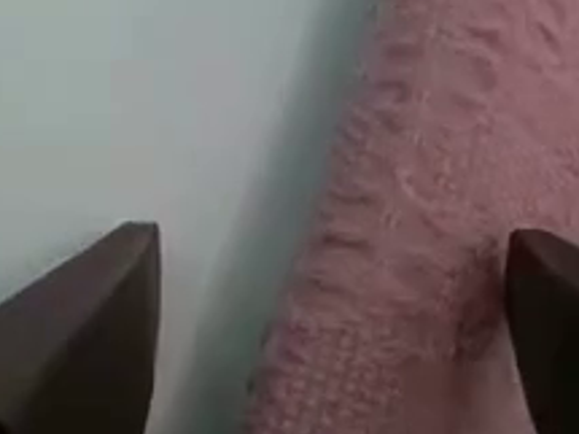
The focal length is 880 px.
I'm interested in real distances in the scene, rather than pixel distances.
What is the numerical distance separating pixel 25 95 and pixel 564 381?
7.6cm

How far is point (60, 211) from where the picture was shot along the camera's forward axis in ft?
0.378

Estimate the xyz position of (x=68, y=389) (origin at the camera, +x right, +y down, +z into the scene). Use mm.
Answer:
(-18, 14, 71)

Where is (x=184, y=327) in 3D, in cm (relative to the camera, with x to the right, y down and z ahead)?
(-1.4, 1.4, 11.7)

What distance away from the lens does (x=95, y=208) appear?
11.7 cm

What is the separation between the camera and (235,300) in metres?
0.122

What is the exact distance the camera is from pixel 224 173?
12.7cm

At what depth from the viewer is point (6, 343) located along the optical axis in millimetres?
73

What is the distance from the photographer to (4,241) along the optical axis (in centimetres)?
11.1

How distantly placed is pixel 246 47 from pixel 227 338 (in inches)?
1.77

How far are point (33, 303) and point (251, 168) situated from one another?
5.3 cm

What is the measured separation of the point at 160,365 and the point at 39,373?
0.047 meters

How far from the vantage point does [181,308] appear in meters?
0.118

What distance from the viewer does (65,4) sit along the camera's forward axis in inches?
4.83

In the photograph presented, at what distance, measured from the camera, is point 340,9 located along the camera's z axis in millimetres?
143

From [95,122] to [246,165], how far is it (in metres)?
0.023

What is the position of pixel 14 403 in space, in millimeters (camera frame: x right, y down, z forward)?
(-20, 13, 64)
